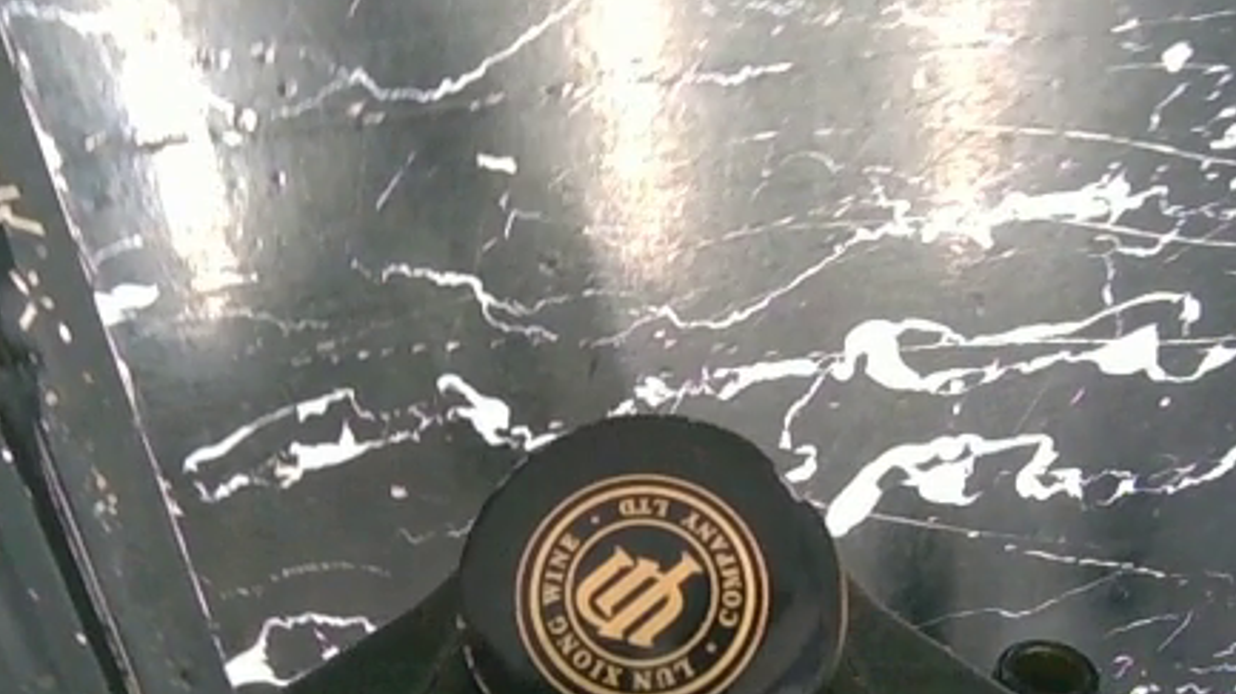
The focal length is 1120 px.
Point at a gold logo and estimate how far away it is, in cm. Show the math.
Pixel: (643, 575)
Opposite edges: (520, 598), (766, 598)
Size in pixels = 766 − 520 = 246 px
Real size ≈ 2.1 cm
Depth = focal length × real size ÷ size in pixels = 1120 × 2.1 ÷ 246 = 9.6 cm
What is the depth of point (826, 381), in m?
0.292
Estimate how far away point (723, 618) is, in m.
0.091
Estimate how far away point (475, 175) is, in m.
0.247
